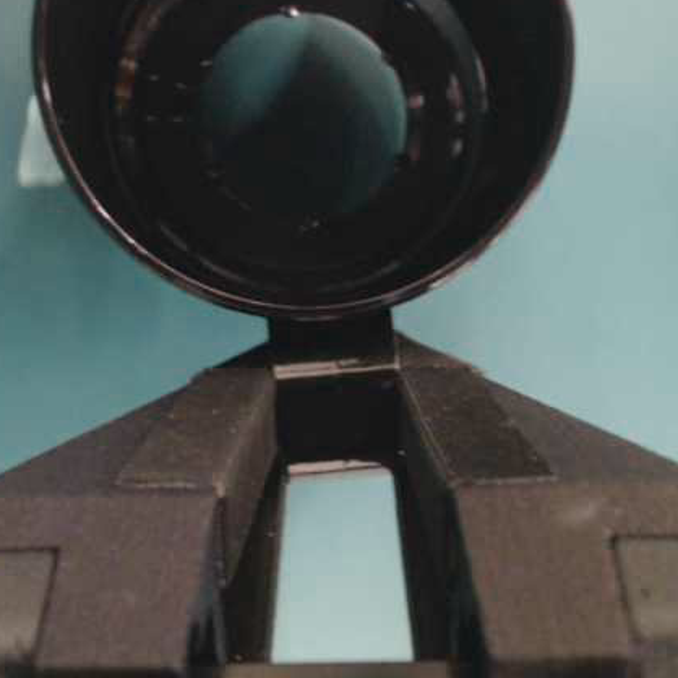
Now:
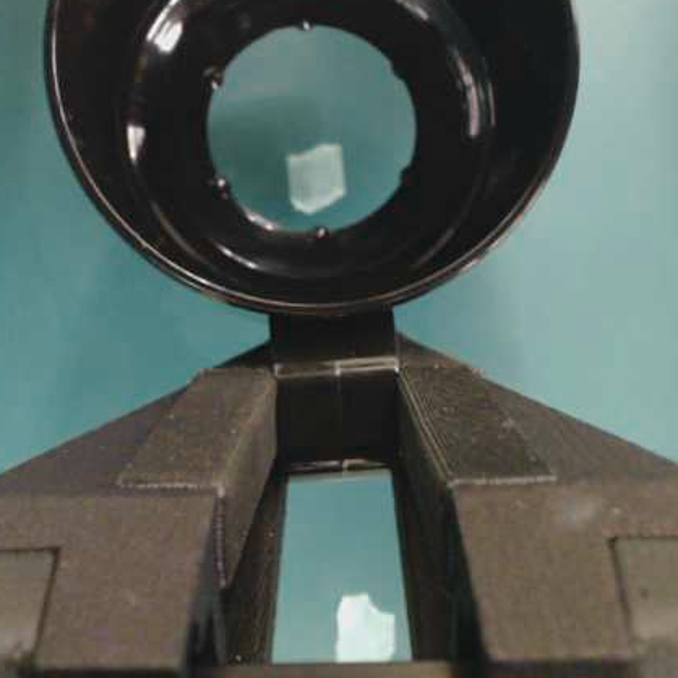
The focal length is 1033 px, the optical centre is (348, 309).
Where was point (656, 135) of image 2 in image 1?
out of view
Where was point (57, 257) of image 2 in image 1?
out of view
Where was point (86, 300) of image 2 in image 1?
out of view
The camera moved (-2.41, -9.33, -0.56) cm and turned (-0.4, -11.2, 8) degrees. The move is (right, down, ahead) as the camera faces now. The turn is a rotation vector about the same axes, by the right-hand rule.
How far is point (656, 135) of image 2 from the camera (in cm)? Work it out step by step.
Same point in image 1: out of view, so can't triangulate
Depth ≈ 21.3 cm
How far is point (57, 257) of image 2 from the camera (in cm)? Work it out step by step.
Same point in image 1: out of view, so can't triangulate
Depth ≈ 21.4 cm
